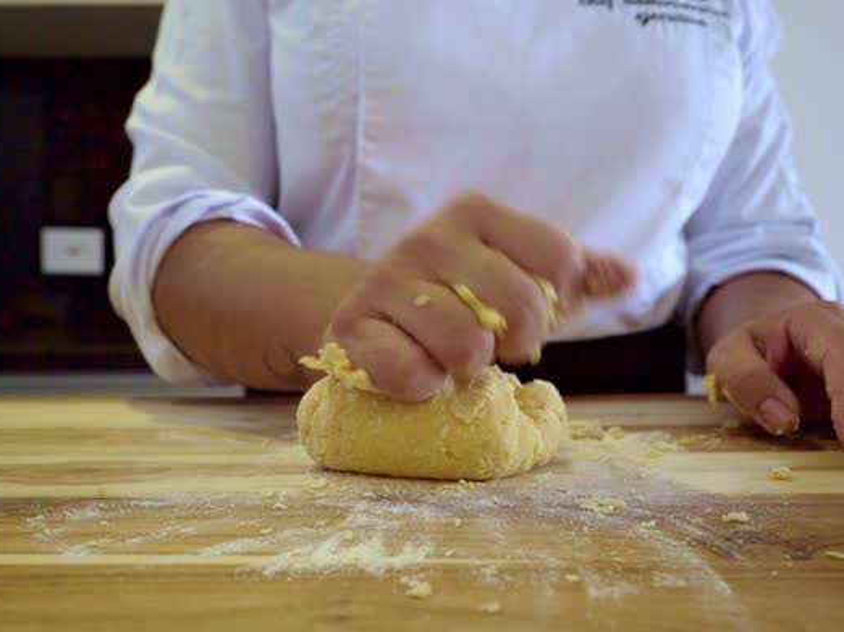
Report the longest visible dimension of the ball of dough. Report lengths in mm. around 145 mm
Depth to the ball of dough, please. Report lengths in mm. around 602 mm
